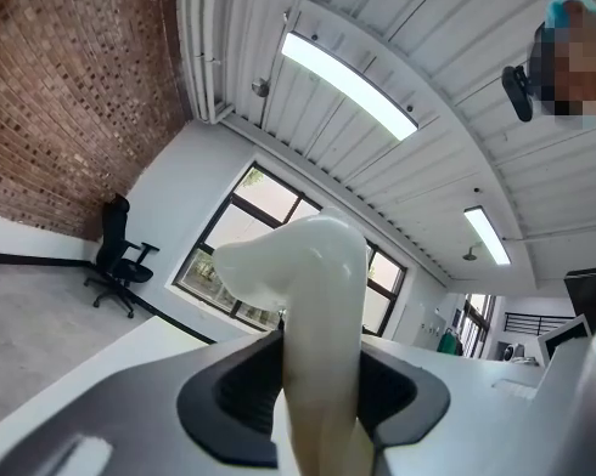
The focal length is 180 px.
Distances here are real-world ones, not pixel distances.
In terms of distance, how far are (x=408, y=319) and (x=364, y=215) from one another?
1986mm

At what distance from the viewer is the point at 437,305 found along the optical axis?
3285 mm

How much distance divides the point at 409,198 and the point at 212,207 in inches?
103.08

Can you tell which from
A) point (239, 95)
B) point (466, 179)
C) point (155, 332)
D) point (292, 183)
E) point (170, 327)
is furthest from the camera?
point (292, 183)

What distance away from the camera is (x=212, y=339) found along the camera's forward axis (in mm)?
2010

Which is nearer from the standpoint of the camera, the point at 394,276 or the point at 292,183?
the point at 292,183

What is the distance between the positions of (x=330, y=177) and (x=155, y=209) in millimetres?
2456

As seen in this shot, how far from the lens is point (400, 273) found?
11.162 ft

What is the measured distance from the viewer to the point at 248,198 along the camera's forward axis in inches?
106.95

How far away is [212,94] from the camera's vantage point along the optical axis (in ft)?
5.66

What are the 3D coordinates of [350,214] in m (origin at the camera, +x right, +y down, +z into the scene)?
(0.840, -0.383, 2.850)

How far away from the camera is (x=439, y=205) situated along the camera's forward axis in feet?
6.61

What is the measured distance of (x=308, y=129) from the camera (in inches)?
83.88

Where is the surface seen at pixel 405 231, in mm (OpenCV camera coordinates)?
(1891, -129, 2943)

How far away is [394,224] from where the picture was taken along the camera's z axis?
2938mm

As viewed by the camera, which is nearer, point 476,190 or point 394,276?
point 476,190

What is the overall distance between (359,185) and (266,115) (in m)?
1.61

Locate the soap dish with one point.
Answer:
(318, 350)
